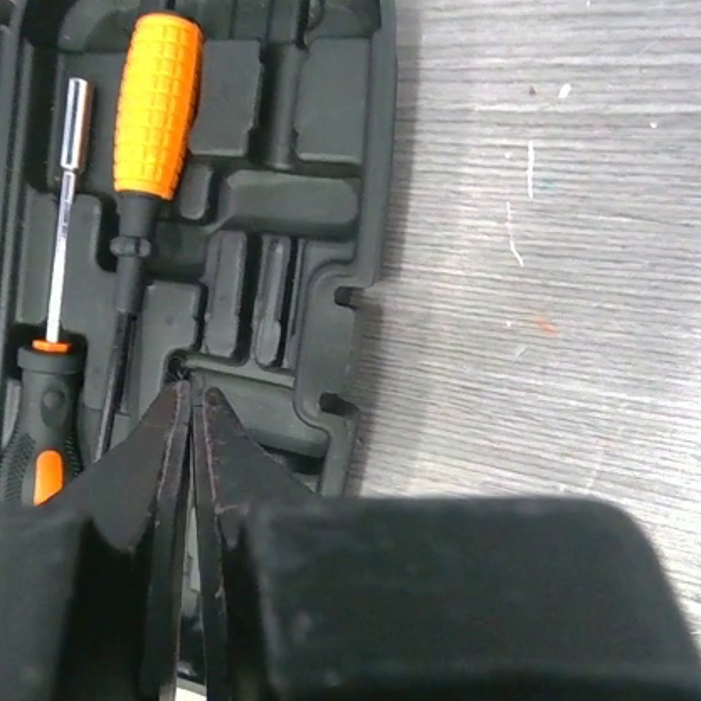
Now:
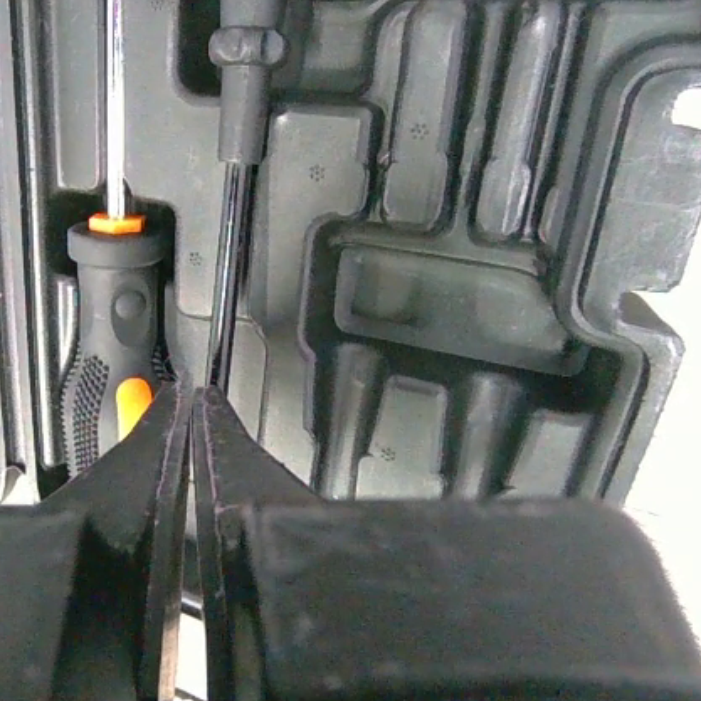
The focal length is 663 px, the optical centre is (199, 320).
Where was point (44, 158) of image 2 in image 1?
[10, 302]
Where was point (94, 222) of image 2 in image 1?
[37, 343]
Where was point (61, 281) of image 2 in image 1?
[10, 383]
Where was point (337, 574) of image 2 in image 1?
on the gripper
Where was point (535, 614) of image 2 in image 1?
on the gripper
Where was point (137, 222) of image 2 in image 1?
[64, 346]
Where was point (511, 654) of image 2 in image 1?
on the gripper
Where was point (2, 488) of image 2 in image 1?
out of view
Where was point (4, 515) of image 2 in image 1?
on the gripper
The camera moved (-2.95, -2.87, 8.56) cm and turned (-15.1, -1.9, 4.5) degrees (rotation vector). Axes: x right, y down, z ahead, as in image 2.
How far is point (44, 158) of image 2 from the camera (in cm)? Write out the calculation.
Same point in image 1: (10, 302)
Lens distortion: small
With the camera's turn undone = (10, 302) rotated by (15.1, 1.9, -4.5) degrees = (19, 138)
Shift in x = 19 - 44 = -25 px
Pixels from centre = 19 - 199 = -180 px
Depth = (focal length * move right - pixels from centre * move ahead) / shift = (663 * (-2.95) - (-180) * 8.56) / (-25) = (-1955.85 - (-1540.8)) / (-25) = -415.05 / (-25) = 16.6 cm
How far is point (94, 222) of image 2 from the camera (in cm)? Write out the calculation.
Same point in image 1: (37, 343)
Lens distortion: small
With the camera's turn undone = (37, 343) rotated by (15.1, 1.9, -4.5) degrees = (52, 178)
Shift in y = 178 - 222 = -44 px
Pixels from centre = 178 - 320 = -142 px
Depth = (focal length * move down - pixels from centre * move ahead) / shift = (663 * (-2.87) - (-142) * 8.56) / (-44) = (-1902.81 - (-1215.52)) / (-44) = -687.29 / (-44) = 15.6 cm
